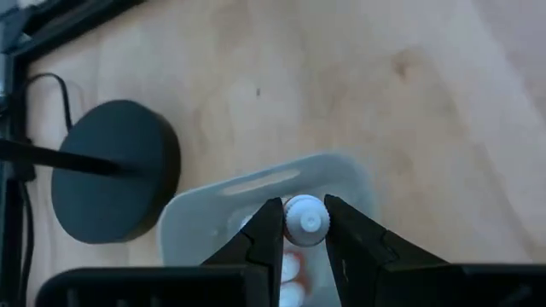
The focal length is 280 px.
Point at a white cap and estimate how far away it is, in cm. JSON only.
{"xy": [305, 212], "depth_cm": 8.9}
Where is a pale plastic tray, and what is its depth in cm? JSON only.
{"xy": [203, 214], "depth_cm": 21.1}
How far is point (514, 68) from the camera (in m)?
0.202
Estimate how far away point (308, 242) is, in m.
0.090
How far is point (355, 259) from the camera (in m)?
0.072
